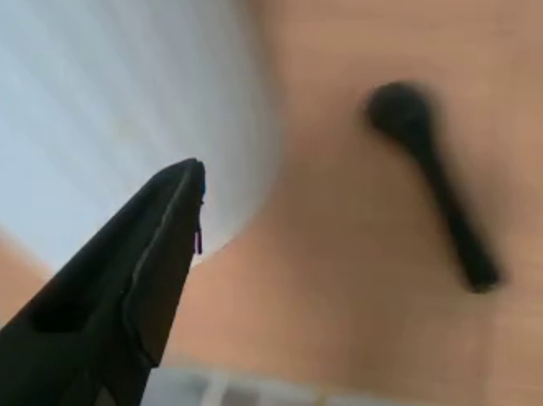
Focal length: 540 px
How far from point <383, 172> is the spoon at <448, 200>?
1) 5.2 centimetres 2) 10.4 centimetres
1
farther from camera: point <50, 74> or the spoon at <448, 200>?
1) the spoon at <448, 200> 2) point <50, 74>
1
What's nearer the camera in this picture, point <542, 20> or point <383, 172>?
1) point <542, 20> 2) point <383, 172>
2
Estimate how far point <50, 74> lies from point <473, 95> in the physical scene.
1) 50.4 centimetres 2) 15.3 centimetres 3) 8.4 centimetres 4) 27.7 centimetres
4
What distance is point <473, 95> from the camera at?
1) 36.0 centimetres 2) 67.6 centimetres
1
